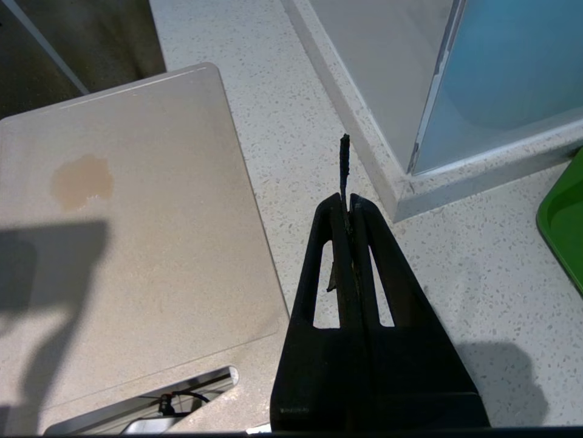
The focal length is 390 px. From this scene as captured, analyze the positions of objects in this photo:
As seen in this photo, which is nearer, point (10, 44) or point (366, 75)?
point (366, 75)

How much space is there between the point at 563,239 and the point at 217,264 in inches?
11.90

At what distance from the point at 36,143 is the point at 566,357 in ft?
1.787

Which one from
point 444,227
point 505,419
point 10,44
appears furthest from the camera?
point 10,44

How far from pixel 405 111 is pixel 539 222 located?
0.163 meters

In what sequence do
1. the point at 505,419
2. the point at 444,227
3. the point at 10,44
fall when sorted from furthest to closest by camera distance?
the point at 10,44 > the point at 444,227 > the point at 505,419

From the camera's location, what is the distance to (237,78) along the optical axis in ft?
1.544

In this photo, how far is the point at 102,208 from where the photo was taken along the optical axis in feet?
1.269

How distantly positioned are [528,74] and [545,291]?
17.3 cm

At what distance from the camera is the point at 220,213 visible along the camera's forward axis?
374mm

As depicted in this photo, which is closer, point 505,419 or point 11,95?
point 505,419

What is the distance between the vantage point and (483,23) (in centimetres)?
21.0

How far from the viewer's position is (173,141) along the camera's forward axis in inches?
16.56

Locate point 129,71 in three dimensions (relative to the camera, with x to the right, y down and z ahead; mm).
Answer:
(-303, -277, 751)

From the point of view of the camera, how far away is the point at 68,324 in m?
0.333

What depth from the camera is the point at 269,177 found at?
15.56 inches

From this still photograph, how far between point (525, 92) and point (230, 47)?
0.352 meters

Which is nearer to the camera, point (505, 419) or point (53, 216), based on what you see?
point (505, 419)

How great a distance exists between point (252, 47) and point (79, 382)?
0.405 metres

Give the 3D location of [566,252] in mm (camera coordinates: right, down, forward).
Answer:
(236, 28, 322)

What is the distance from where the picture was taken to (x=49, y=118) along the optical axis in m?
0.457

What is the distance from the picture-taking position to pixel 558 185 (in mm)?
337

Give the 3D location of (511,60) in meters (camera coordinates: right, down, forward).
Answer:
(0.141, -0.102, 0.245)
